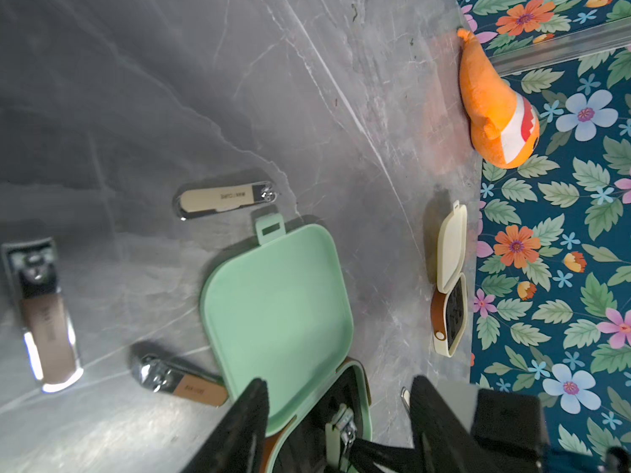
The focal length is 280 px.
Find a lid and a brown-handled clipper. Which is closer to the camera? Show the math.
Lid: at (275, 303), depth: about 19.2 cm
Brown-handled clipper: at (199, 202), depth: about 14.6 cm
Depths: 14.6 < 19.2
Closer: brown-handled clipper
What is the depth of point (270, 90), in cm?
18.1
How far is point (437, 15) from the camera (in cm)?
38.3
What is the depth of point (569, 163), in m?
0.57
